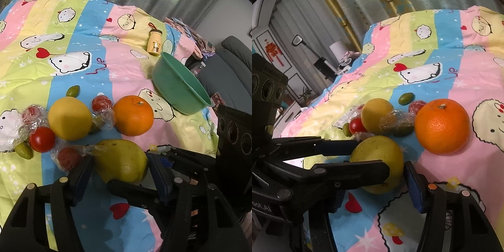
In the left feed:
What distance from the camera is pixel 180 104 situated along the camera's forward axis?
0.837 ft

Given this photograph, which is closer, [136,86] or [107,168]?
[107,168]

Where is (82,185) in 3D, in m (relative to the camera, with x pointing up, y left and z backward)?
(-0.047, 0.034, -0.081)

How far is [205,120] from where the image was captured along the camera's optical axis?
38.2cm

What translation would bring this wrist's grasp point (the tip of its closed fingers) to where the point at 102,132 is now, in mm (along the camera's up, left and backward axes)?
(26, 31, -42)

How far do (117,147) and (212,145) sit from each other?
1.106 feet

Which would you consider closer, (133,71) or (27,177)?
(27,177)

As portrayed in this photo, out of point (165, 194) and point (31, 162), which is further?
point (31, 162)

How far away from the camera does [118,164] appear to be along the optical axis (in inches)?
4.20

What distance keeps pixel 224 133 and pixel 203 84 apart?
2.517 ft

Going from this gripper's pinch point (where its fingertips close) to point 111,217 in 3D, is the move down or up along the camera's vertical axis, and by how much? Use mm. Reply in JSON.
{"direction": "down", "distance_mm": 71}

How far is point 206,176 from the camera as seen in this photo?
10.7 centimetres

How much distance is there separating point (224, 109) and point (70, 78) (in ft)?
0.813

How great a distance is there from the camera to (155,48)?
1.551 feet

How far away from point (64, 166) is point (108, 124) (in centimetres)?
8.1

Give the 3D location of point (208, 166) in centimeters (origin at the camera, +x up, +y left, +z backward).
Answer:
(-5.2, -10.8, -12.1)

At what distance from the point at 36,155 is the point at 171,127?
240mm

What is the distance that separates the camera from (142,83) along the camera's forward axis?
0.278 m

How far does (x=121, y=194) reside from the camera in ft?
0.304

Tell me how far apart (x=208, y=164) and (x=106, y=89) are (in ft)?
0.707

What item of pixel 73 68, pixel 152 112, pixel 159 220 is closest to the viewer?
pixel 159 220

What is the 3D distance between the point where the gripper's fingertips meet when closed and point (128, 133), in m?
0.050

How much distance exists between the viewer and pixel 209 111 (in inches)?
17.62

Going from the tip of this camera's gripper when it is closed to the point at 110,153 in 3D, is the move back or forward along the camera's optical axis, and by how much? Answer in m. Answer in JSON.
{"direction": "back", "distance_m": 0.018}

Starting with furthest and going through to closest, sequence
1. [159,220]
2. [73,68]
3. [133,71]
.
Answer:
[133,71] → [73,68] → [159,220]

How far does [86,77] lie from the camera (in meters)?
0.208

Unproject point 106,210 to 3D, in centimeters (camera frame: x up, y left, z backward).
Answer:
(-9.8, 2.2, -11.1)
